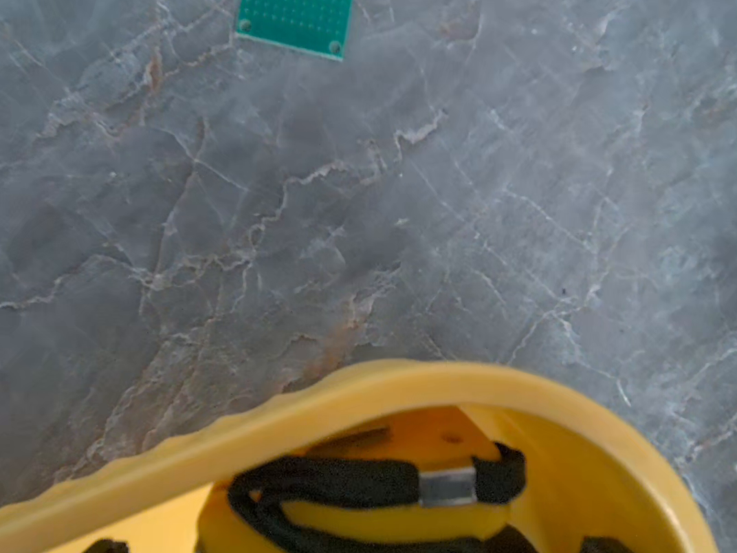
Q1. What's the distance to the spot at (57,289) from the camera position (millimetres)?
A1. 122

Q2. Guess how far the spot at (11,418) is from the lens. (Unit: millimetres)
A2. 121

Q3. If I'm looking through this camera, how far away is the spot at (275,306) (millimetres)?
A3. 130

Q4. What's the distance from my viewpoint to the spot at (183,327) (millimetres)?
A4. 127

